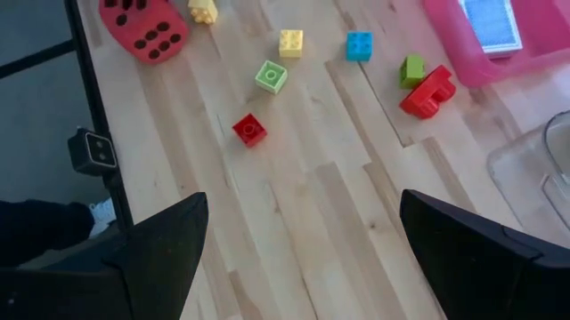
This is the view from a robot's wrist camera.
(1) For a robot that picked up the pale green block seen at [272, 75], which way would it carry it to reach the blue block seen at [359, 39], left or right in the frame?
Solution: right
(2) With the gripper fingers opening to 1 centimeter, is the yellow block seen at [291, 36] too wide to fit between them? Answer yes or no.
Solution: yes
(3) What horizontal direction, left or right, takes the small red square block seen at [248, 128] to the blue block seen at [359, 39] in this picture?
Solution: right
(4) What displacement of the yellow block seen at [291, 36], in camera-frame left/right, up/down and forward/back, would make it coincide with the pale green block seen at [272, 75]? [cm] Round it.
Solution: 3 to the left, 6 down, 1 back
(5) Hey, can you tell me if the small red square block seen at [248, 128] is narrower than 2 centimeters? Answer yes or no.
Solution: no
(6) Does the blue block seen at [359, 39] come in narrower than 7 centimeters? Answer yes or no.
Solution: yes
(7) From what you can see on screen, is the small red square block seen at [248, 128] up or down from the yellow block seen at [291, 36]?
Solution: down
